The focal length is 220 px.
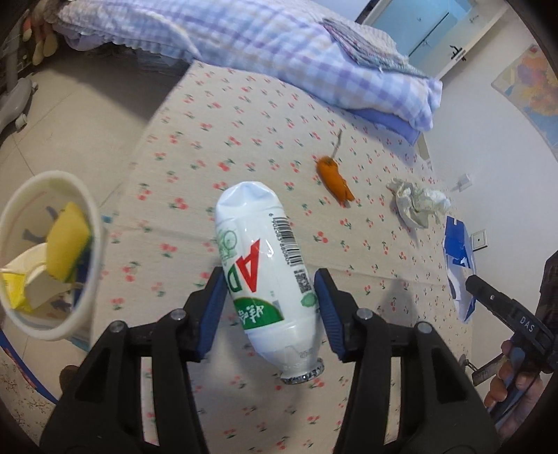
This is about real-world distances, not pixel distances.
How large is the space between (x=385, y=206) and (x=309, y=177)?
0.455ft

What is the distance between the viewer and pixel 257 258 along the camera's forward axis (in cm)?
10.5

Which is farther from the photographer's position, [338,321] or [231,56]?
[231,56]

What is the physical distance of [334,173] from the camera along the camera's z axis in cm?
25.6

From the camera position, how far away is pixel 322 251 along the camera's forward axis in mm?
223

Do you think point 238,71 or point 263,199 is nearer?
point 263,199

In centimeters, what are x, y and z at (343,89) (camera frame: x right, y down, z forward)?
(12.7, -22.7, 30.9)

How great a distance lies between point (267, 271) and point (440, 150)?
1.668 m

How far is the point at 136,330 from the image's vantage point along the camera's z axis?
6.7 cm

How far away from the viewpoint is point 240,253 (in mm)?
107

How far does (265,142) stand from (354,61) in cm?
24.9

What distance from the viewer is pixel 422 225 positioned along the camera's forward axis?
0.284 metres

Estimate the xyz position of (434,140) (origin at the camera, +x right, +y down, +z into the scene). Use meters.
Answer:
(1.276, -0.622, 1.234)

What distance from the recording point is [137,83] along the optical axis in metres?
0.598

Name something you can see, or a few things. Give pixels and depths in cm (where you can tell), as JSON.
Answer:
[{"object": "cherry-print bed sheet", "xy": [216, 115], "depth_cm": 24.9}, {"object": "white wall", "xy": [495, 147]}, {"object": "white AD milk bottle", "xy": [260, 276], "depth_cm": 10.1}, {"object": "purple checked duvet", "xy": [279, 45], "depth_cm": 31.4}, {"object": "crumpled white paper", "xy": [417, 201], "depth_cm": 28.0}, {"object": "orange wrapper", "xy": [333, 178], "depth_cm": 25.4}]

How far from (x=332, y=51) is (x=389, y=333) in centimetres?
43.0

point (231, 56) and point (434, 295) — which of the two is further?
point (231, 56)

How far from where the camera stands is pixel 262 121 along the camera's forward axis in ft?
0.882
